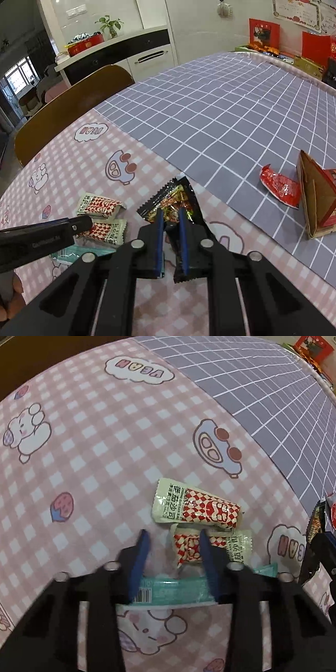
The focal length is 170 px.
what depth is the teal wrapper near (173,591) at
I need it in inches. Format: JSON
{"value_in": 4.8}
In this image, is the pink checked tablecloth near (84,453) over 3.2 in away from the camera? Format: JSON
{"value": true}
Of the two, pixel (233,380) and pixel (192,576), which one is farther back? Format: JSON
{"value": "pixel (233,380)"}
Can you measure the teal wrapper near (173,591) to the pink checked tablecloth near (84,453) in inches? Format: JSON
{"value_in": 5.4}
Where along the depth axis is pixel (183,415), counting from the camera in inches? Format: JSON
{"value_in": 6.5}
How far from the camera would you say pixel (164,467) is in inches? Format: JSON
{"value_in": 5.8}
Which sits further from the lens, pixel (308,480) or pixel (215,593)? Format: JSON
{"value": "pixel (308,480)"}
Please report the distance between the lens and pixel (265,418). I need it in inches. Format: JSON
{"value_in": 7.5}
